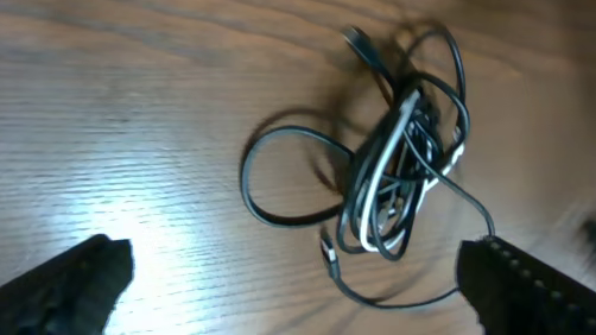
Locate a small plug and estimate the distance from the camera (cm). column 356, row 42, 24.2 centimeters
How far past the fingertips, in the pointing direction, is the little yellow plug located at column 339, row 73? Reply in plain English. I don't see any little yellow plug in this image.
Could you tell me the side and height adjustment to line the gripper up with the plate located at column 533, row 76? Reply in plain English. There isn't a plate in this view.
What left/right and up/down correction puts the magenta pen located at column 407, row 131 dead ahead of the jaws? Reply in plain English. I can't answer that: there isn't a magenta pen in the photo.
